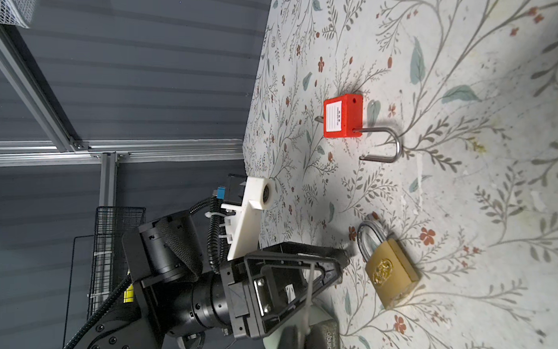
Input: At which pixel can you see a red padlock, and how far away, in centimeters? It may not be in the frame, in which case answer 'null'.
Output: (343, 116), 26.2 centimeters
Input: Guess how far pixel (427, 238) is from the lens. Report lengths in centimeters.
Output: 19.1 centimeters
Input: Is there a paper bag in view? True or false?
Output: false
